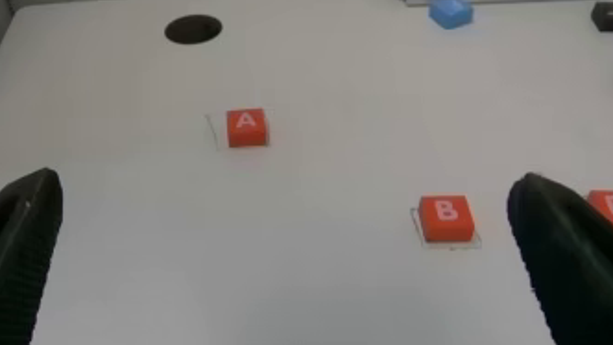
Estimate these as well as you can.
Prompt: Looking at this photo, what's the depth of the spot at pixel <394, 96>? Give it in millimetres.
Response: 526mm

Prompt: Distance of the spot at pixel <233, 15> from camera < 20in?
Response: No

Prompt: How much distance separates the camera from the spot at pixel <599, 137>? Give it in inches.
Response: 19.3in

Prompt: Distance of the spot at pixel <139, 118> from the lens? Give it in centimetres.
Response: 50.0cm

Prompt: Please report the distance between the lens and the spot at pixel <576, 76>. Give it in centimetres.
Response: 55.1cm

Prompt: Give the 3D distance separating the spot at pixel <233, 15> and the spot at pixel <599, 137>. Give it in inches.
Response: 14.1in

